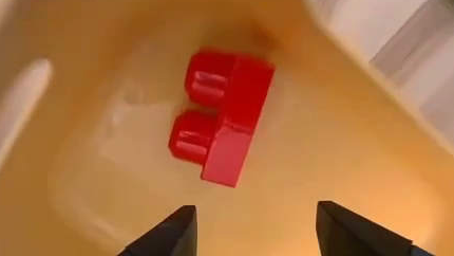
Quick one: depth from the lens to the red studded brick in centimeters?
15.8 cm
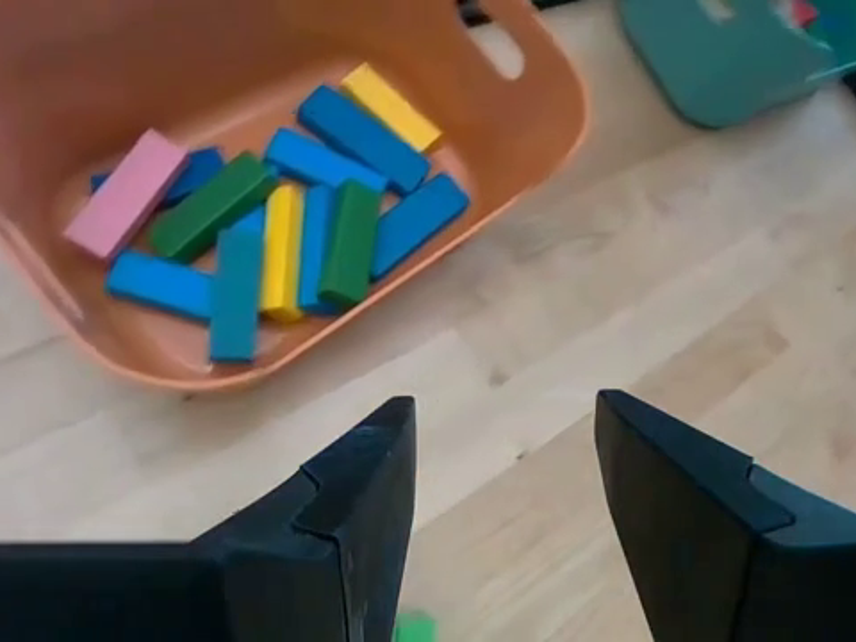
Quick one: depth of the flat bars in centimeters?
32.7 cm
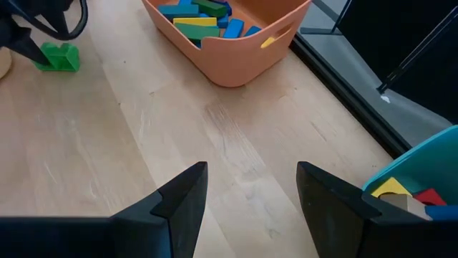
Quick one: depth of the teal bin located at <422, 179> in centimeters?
28.1 cm
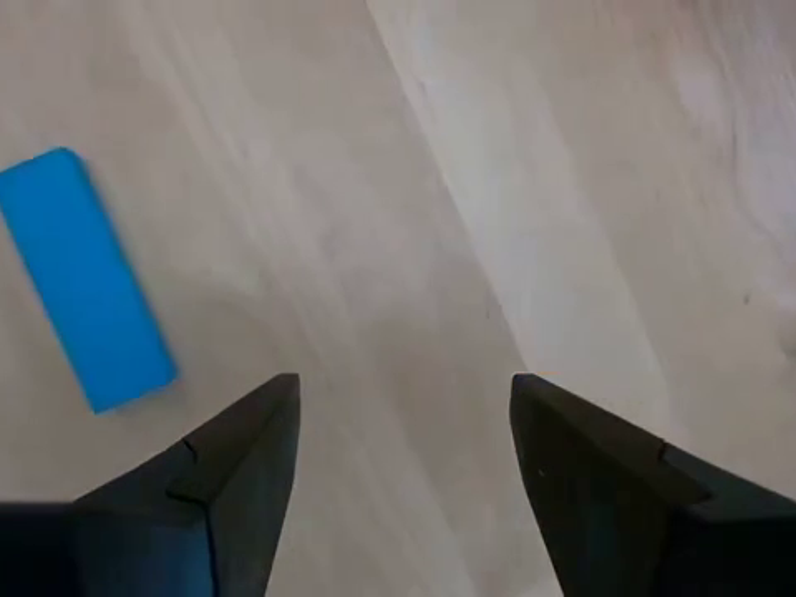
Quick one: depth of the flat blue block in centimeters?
15.8 cm
